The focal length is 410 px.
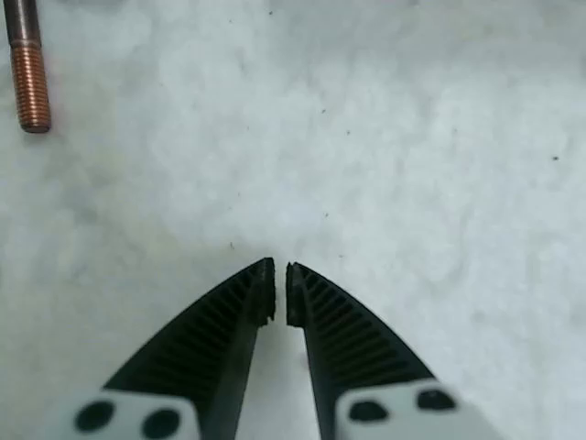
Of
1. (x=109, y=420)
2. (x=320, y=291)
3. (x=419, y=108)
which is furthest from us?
(x=419, y=108)

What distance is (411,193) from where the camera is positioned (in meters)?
0.132

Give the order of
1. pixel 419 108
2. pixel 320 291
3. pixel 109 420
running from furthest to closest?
pixel 419 108 > pixel 320 291 > pixel 109 420

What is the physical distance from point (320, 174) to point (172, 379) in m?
0.076

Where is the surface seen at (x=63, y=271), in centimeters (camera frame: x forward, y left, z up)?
(13.5, 7.8, -1.7)

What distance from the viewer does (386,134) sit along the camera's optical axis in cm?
13.4

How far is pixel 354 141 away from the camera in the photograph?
0.440 feet

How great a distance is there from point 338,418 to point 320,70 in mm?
106

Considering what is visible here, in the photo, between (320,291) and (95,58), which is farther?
(95,58)

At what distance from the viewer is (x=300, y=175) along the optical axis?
0.440 feet

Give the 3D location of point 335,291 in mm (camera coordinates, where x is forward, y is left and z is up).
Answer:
(112, -9, -19)

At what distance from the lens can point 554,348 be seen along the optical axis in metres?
0.125

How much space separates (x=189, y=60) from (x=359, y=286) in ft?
0.308

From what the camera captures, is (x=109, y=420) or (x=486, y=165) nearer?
(x=109, y=420)

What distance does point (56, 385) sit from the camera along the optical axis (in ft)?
0.430

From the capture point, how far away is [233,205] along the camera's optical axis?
13.4cm

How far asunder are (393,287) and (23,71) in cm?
14.0

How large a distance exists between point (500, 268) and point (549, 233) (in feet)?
0.062

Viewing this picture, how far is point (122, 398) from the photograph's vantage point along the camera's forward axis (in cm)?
7.5

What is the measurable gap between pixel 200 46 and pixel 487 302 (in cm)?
12.5

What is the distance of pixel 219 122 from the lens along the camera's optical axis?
0.451 feet

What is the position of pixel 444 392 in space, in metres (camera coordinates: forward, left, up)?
(0.077, -0.026, -0.032)

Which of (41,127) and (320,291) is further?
(41,127)
